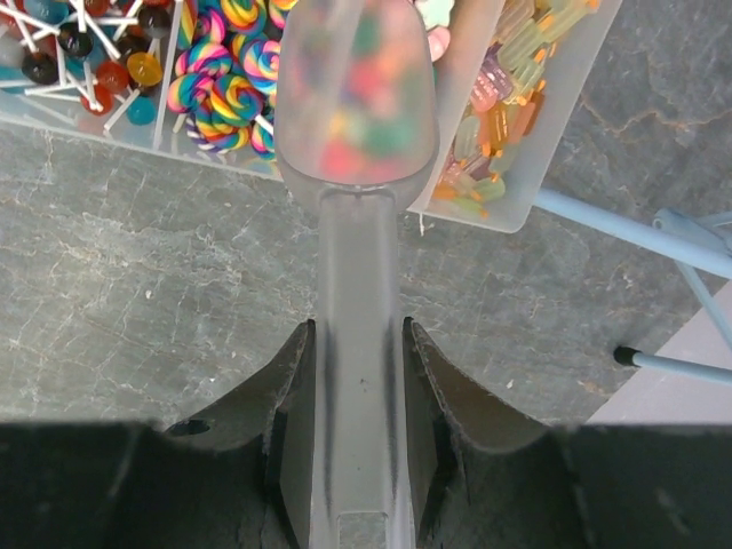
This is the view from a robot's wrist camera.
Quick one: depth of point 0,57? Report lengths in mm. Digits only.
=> 203
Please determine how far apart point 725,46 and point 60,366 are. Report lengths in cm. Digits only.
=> 53
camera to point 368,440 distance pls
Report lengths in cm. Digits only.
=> 13
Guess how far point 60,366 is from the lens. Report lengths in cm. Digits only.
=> 30
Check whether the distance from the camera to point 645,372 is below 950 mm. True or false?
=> true
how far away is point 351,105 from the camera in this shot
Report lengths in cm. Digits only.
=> 15
